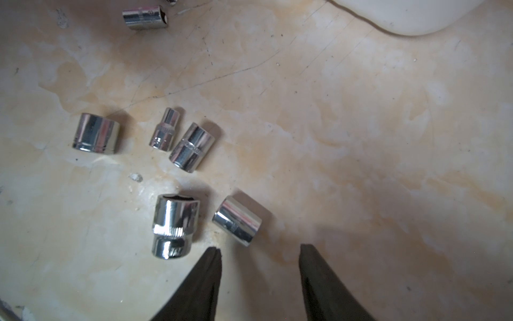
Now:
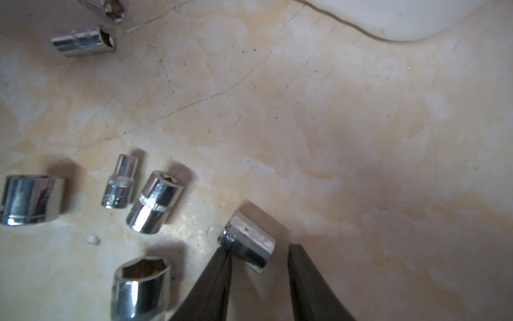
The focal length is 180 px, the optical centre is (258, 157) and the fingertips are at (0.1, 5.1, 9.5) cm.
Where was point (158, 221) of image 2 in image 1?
[194, 161]
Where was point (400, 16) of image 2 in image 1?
[406, 12]
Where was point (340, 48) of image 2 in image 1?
[355, 39]
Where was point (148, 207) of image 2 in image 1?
[189, 147]
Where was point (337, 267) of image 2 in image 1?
[338, 222]
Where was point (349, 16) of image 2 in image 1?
[364, 12]
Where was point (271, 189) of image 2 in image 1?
[286, 151]
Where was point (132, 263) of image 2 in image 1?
[169, 195]
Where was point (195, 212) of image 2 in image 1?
[222, 163]
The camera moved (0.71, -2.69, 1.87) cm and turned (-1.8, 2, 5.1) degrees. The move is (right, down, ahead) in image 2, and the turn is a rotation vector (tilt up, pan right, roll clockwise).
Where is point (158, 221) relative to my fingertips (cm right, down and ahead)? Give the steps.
Same point in image 1: (194, 161)
Lens distortion: small, but non-square pixels can throw off triangulation
Estimated depth ≈ 8.9 cm
Right of the camera ≈ -5.0 cm
Down from the camera ≈ 2.9 cm
Offset = (right, down, depth) - fingertips = (-5.0, 2.9, 8.9) - (0.1, 5.1, 9.5) = (-5.1, -2.2, -0.6) cm
Between the fingers? no
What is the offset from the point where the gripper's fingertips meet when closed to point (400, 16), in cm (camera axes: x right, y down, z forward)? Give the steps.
Same point in image 1: (406, 12)
Lens distortion: small, but non-square pixels can throw off triangulation
Estimated depth ≈ 9.4 cm
Right of the camera ≈ 7.5 cm
Down from the camera ≈ -6.9 cm
Offset = (right, down, depth) - fingertips = (7.5, -6.9, 9.4) - (0.1, 5.1, 9.5) = (7.4, -12.0, -0.1) cm
Between the fingers? no
